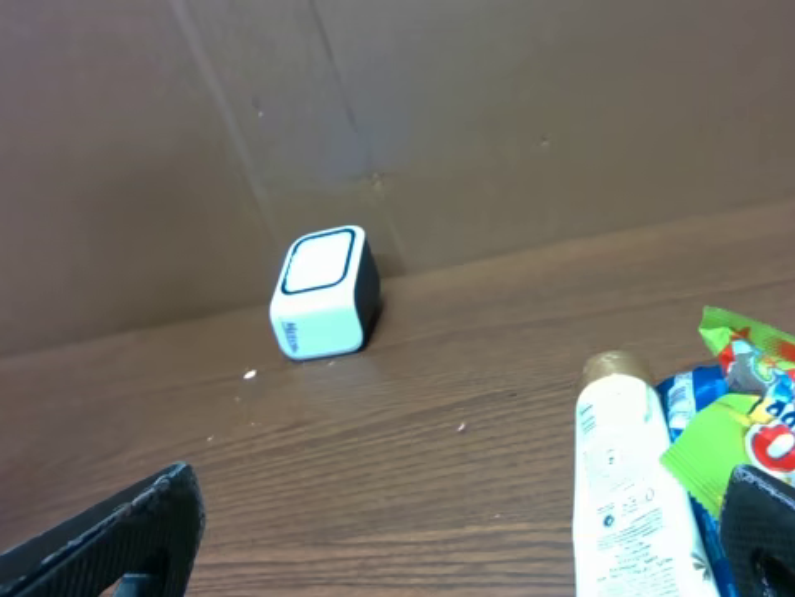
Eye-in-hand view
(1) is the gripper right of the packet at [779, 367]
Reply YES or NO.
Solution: NO
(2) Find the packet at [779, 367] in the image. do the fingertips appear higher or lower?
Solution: lower
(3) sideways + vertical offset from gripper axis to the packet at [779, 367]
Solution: 163 millimeters right, 76 millimeters down
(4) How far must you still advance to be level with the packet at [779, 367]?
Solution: roughly 163 millimeters
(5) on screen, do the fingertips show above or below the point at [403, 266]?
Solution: below
